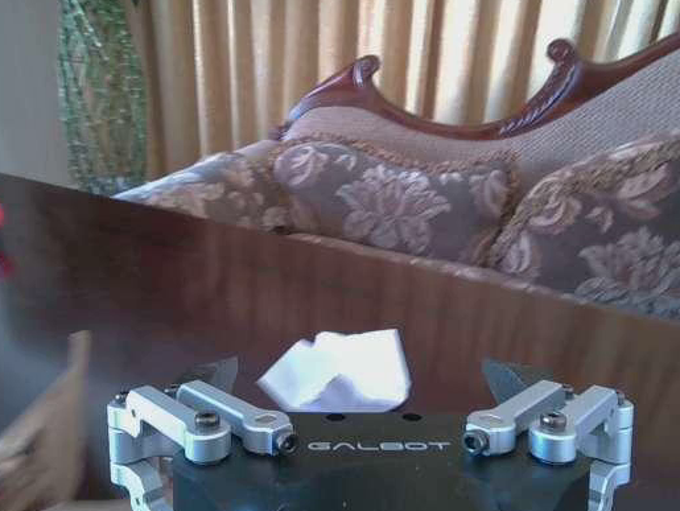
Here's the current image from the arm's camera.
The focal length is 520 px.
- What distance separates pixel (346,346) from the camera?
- approximately 0.33 meters
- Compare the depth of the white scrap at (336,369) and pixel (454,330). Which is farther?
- pixel (454,330)
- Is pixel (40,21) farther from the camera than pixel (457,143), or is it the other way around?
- pixel (40,21)
